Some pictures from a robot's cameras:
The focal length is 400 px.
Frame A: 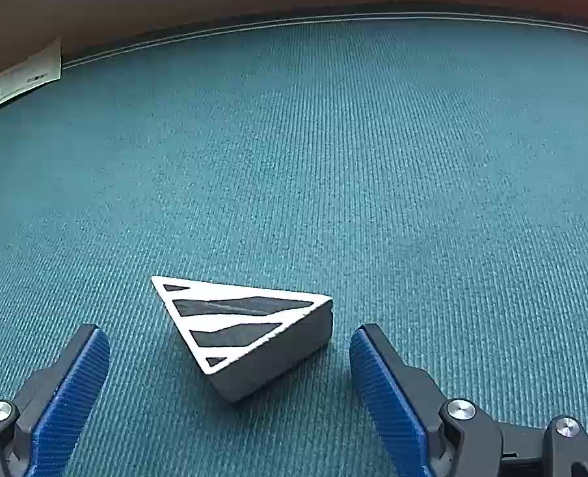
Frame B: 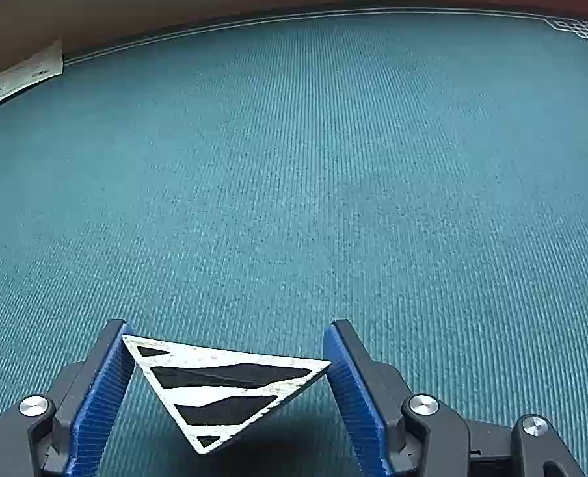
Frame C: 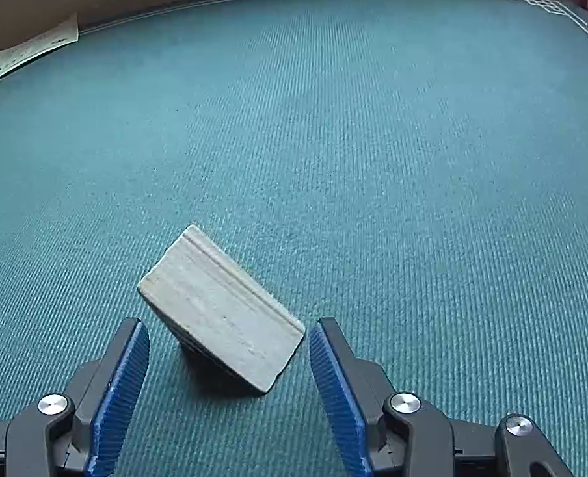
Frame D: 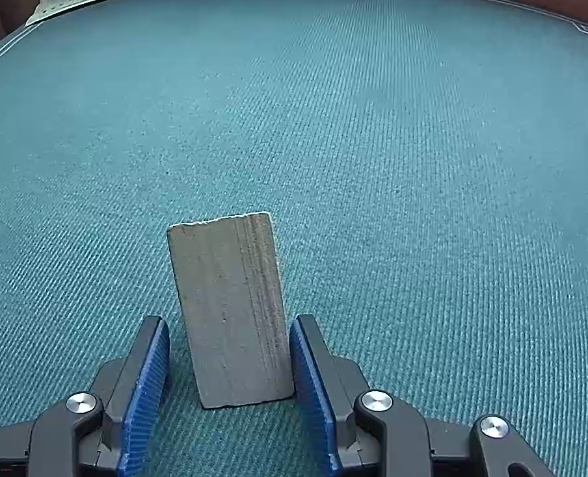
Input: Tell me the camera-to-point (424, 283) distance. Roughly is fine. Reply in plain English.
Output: Its depth is about 14 cm.
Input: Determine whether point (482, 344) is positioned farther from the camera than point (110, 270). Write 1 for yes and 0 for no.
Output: 0
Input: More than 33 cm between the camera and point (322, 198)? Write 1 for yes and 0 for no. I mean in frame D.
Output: 0
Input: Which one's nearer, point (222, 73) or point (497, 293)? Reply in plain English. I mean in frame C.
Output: Point (497, 293), I think.
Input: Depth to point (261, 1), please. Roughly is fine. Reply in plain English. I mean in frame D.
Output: Its depth is about 32 cm.
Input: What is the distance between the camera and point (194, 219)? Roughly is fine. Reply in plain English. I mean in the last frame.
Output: Point (194, 219) sits about 16 cm away.
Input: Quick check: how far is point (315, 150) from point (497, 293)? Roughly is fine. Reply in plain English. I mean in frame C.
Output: roughly 12 cm
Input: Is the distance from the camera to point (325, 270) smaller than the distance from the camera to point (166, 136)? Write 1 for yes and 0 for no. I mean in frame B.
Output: 1
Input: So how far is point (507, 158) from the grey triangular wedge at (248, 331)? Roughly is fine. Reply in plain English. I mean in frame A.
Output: approx 16 cm
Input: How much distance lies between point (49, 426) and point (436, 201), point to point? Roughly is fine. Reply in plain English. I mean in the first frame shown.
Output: Close to 16 cm.
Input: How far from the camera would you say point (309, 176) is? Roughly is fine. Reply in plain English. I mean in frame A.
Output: I'd say 19 cm.
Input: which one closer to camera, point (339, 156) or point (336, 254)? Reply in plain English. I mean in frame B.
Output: Point (336, 254) is nearer the lens.
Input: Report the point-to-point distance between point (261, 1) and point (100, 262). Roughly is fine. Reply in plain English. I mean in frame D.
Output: 29 cm
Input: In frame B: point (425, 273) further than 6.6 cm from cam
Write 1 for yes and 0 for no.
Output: 1
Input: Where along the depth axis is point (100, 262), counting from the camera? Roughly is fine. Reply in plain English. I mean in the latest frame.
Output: It's roughly 15 cm from the lens.
